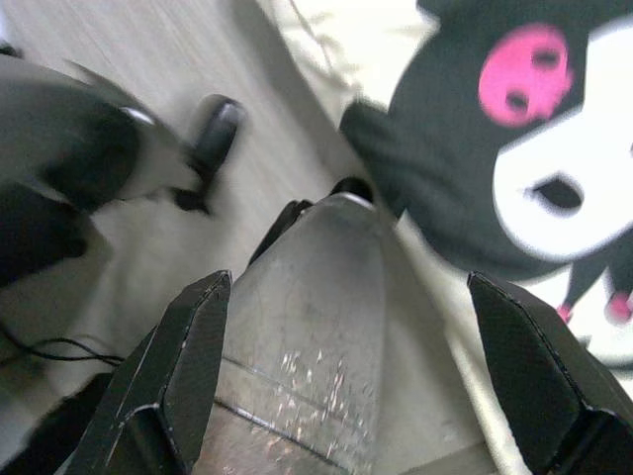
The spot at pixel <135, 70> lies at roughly 23 inches from the camera.
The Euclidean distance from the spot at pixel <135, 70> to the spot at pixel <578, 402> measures 26 inches.
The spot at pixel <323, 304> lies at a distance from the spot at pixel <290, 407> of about 2 inches.
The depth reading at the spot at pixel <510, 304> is 4 inches.
